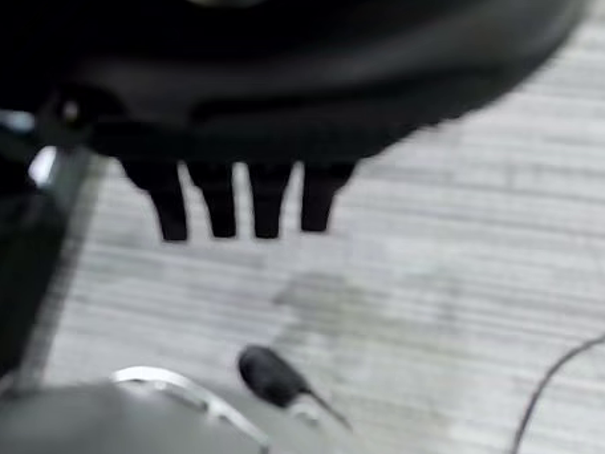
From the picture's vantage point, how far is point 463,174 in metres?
0.59

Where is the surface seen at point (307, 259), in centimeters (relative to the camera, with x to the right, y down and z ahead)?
(0.6, 4.7, 58.0)

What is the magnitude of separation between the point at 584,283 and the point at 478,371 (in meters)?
0.18

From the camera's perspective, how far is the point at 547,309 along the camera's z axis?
0.55m

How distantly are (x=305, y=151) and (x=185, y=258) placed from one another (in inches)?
21.74

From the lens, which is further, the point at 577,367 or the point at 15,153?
the point at 577,367

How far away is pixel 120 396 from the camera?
0.12m

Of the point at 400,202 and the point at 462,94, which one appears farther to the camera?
the point at 400,202

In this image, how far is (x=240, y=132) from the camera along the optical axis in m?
0.07

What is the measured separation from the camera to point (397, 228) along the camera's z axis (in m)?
0.58

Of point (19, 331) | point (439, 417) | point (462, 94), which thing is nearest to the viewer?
point (462, 94)

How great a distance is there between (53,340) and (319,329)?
1.307ft

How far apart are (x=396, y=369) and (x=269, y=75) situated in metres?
0.54

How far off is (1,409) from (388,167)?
568mm

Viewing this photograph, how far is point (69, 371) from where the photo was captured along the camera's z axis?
0.56 m

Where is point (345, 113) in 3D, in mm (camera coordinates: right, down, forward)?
(6, -17, 62)

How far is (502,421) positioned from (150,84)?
0.60m

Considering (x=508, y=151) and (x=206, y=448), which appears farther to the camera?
(x=508, y=151)

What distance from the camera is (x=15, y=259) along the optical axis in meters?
0.09

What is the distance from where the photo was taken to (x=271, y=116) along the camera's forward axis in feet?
0.20

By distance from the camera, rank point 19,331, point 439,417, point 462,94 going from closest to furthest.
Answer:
point 462,94 < point 19,331 < point 439,417

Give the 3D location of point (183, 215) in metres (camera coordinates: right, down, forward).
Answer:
(-0.040, -0.004, 0.131)

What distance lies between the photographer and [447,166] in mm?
598
